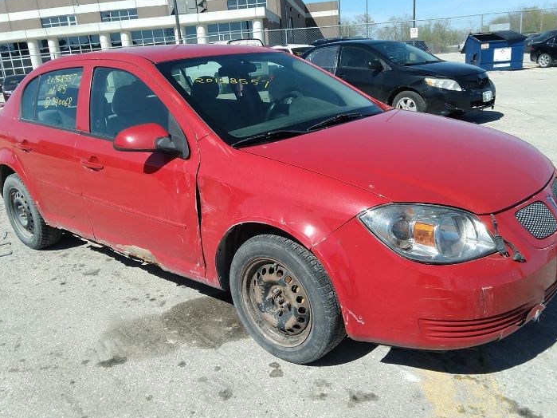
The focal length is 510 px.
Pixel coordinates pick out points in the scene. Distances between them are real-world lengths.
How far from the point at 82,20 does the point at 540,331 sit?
62936mm

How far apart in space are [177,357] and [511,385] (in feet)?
5.90

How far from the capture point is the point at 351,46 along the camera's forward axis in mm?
10067

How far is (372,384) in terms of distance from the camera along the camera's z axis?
2598 millimetres

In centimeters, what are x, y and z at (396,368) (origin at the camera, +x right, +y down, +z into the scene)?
(63, 85, 273)

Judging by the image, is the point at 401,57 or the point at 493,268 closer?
the point at 493,268

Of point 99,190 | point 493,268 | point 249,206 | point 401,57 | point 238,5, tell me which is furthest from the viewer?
point 238,5

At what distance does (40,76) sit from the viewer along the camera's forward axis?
4425 millimetres

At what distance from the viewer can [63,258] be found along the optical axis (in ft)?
15.2

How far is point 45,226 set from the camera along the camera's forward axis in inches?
182

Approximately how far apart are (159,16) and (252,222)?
5840 cm

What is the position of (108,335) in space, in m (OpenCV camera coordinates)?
(-1.08, 0.80, 3.26)

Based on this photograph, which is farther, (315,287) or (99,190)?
(99,190)

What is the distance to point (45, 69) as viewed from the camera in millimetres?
4366

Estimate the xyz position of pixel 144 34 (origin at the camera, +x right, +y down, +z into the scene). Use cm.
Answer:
(-1329, -1729, 5123)

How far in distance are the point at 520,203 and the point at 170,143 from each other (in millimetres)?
1916

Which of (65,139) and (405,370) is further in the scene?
(65,139)

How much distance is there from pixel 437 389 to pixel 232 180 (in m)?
1.50

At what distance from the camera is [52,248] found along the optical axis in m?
4.89

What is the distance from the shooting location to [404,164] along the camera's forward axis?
102 inches

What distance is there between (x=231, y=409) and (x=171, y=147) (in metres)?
1.48

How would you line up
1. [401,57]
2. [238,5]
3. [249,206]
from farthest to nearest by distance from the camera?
[238,5] → [401,57] → [249,206]

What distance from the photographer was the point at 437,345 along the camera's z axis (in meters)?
2.31
